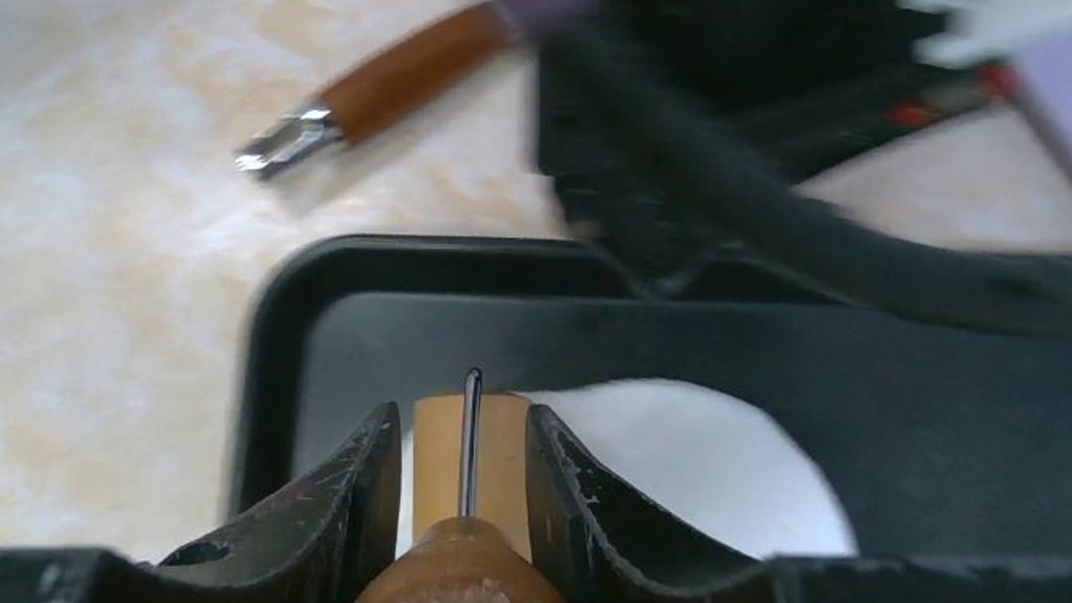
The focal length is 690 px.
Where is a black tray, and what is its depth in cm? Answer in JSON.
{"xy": [980, 436], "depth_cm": 24.2}
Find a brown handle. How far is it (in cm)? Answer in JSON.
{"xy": [412, 72], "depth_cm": 26.6}
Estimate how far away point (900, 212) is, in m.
0.26
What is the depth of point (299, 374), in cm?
26.0
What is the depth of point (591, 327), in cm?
26.0
